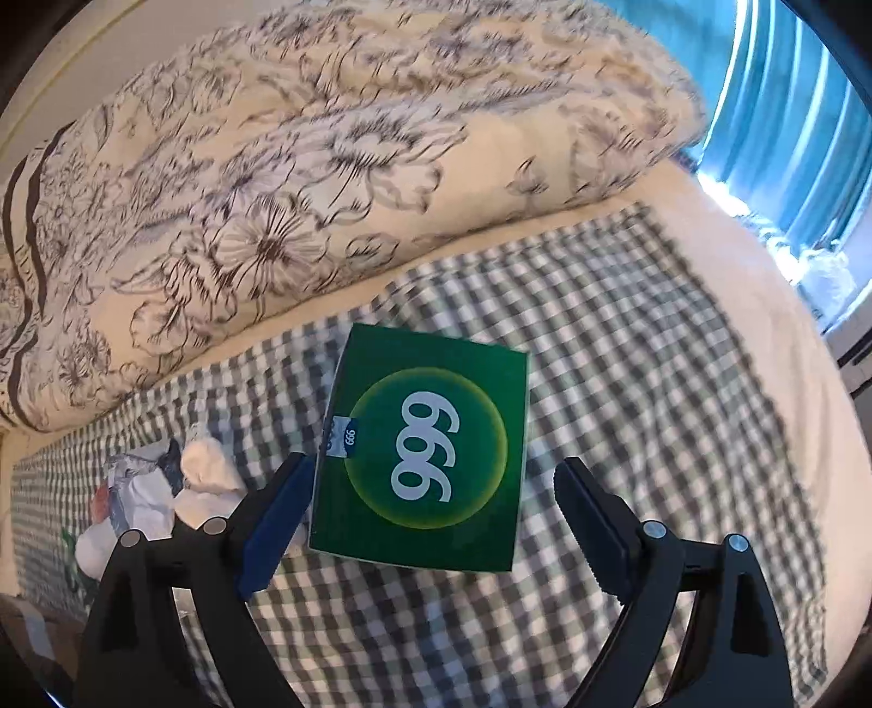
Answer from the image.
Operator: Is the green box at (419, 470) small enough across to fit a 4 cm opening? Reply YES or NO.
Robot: NO
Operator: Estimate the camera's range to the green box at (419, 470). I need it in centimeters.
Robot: Approximately 11.0 cm
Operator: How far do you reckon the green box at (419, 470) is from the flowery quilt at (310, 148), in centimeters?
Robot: Approximately 25.3 cm
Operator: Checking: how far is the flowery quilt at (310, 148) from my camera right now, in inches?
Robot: Approximately 8.5 in
